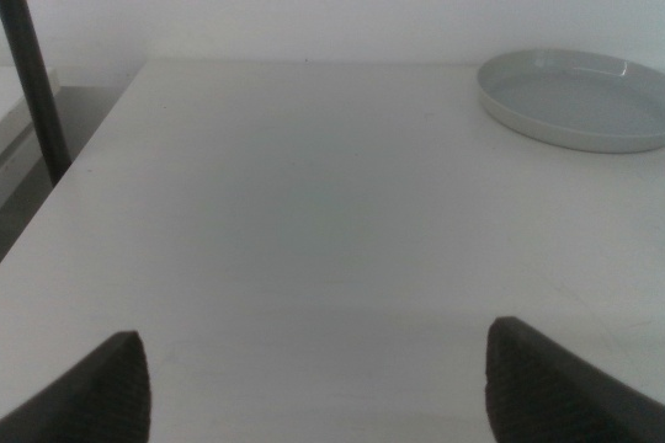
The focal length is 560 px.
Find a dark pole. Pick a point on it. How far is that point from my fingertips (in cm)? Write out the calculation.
Where the fingertips would meet: pixel (327, 358), depth ≈ 11.9 cm
Dark pole: pixel (33, 85), depth ≈ 39.1 cm
Forward = object depth − fingertip depth = 39.1 − 11.9 = 27.2 cm
Right of the fingertips ≈ -19.7 cm
Down from the fingertips ≈ -12.6 cm
Distance = √(forward² + right² + down²) = √(27.2² + (-19.7)² + (-12.6)²) = 35.9 cm
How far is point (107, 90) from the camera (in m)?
0.64
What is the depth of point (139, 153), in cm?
44.9
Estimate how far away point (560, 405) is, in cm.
8.8
